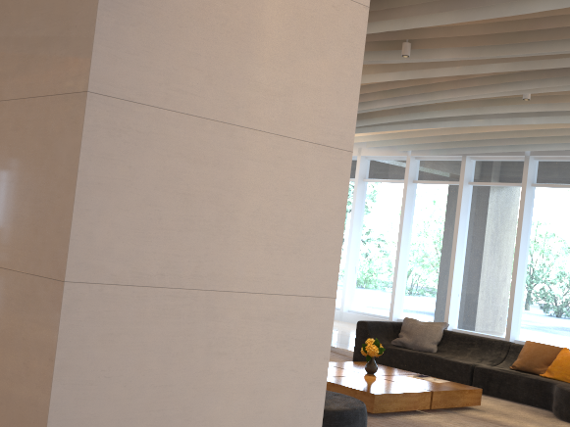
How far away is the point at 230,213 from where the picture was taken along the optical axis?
3283 millimetres

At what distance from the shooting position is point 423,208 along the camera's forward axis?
17094 millimetres

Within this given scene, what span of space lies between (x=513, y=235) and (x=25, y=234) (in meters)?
13.3

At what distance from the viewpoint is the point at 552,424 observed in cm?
826

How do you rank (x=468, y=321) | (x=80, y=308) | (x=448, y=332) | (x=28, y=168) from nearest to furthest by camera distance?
(x=80, y=308)
(x=28, y=168)
(x=448, y=332)
(x=468, y=321)

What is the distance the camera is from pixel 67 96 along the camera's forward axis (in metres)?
2.98

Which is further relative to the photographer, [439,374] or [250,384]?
[439,374]

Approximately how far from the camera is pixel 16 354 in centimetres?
306

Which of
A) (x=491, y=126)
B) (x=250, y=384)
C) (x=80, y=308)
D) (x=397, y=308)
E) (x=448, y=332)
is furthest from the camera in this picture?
(x=397, y=308)

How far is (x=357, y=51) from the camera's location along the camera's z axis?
145 inches

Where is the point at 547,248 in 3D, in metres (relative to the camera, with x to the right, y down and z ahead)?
(4.56, 0.60, 14.90)

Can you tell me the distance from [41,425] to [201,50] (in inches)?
55.3

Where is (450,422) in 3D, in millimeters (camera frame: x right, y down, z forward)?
(1506, 1903, 7812)

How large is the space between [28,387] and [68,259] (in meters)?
0.47

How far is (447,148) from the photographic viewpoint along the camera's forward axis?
1635cm

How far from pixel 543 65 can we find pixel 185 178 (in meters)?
6.39

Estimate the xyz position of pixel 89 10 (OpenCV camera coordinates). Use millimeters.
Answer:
(-645, -673, 2925)

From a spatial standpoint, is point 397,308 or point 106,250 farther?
point 397,308

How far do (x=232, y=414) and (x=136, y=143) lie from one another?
3.63 feet

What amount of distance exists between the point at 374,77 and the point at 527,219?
19.8 feet

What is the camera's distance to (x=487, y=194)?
16.0 m

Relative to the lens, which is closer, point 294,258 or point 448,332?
point 294,258

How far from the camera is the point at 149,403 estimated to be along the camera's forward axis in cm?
309
